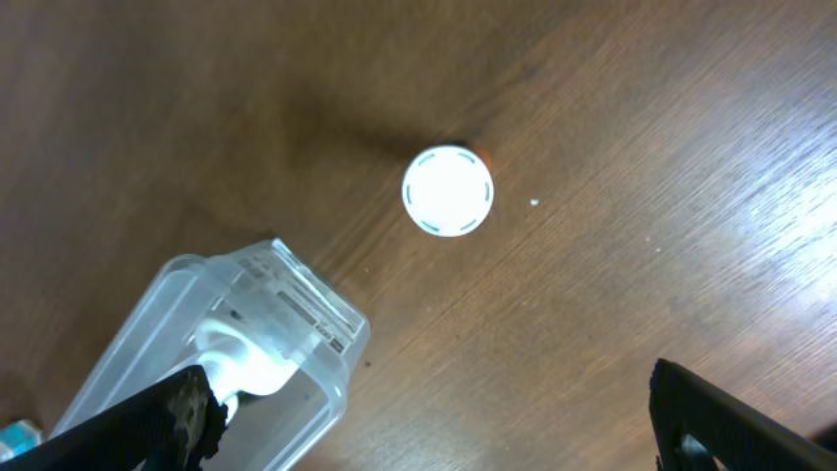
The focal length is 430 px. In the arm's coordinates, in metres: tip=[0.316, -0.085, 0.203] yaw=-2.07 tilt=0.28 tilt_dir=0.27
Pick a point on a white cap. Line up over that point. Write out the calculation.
White cap: at (449, 185)
Where the gripper would land: (473, 219)
Error right in the image ~ -0.017 m
Error up in the image ~ 0.023 m
Image right, in the arm's axes = (cos(yaw), sin(yaw)) = (cos(-2.07), sin(-2.07)) = (-0.479, -0.878)
Image up, in the arm's axes = (-sin(yaw), cos(yaw)) = (0.878, -0.479)
Move = error right * image right + error up * image up = -0.017 * (-0.479, -0.878) + 0.023 * (0.878, -0.479) = (0.028, 0.004) m
Target = tip + move = (0.316, -0.085) + (0.028, 0.004) = (0.344, -0.081) m
Length of the move = sqrt(0.028**2 + 0.004**2) = 0.028 m
Already lined up (within 0.02 m)? 0.028 >= 0.02, so no
